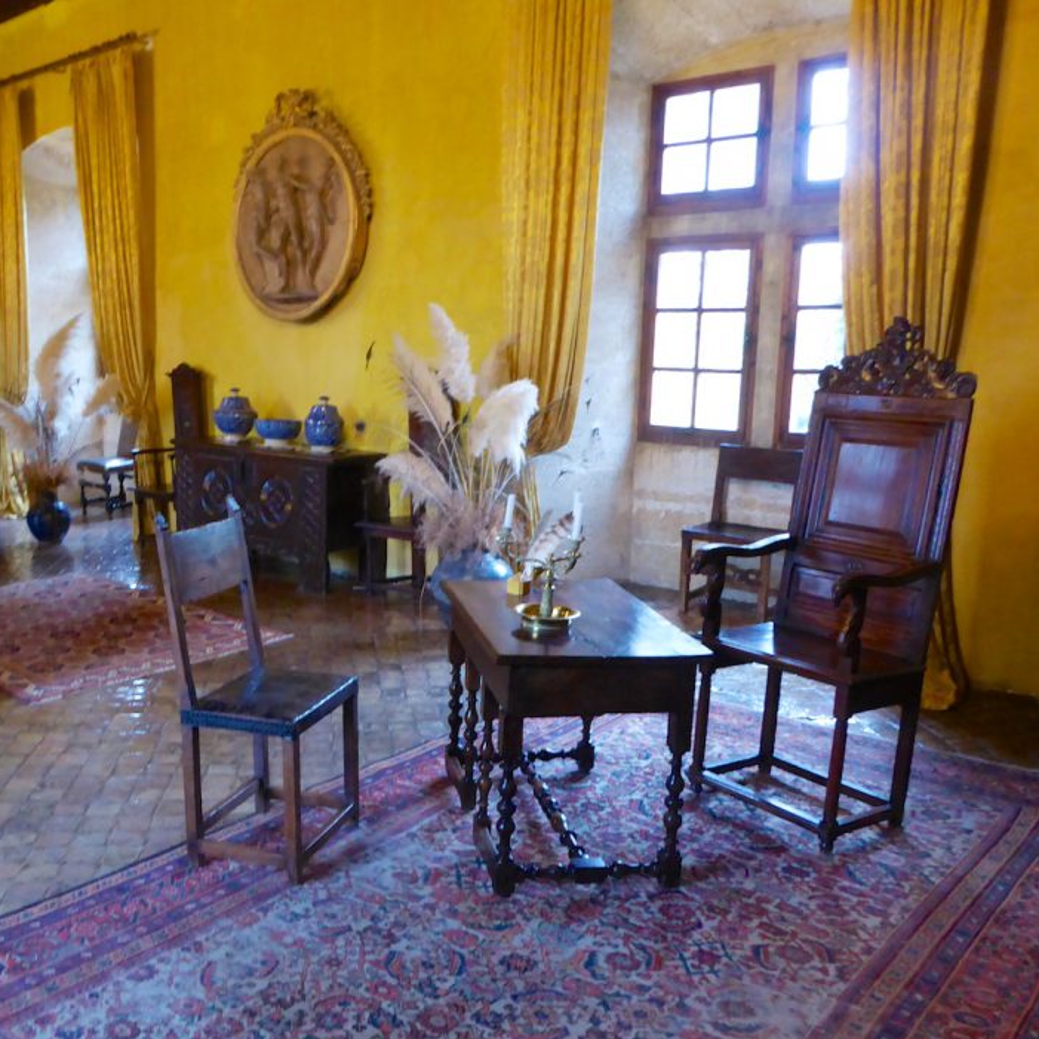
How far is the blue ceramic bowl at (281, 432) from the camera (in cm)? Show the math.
Edges: (254, 428), (301, 431)
Physical size ≈ 29.4 cm
Size in the image = √((301 − 254)² + (431 − 428)²) = 47 px
Focal length ≈ 1030 px
Distance = focal length × physical size / size in the image = 1030 × 29.4 / 47 = 644.3 cm
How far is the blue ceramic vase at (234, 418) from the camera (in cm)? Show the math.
Edges: (234, 388), (234, 441)
Physical size ≈ 34.6 cm
Size in the image = 441 − 388 = 53 px
Distance = focal length × physical size / size in the image = 1030 × 34.6 / 53 = 672.4 cm
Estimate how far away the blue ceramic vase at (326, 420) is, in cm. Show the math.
Edges: (323, 395), (323, 450)
Physical size ≈ 32.5 cm
Size in the image = 450 − 395 = 55 px
Distance = focal length × physical size / size in the image = 1030 × 32.5 / 55 = 608.6 cm
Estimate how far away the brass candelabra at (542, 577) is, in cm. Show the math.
Edges: (563, 515), (556, 638)
Physical size ≈ 32.5 cm
Size in the image = √((563 − 556)² + (638 − 515)²) = 123 px
Distance = focal length × physical size / size in the image = 1030 × 32.5 / 123 = 272.2 cm
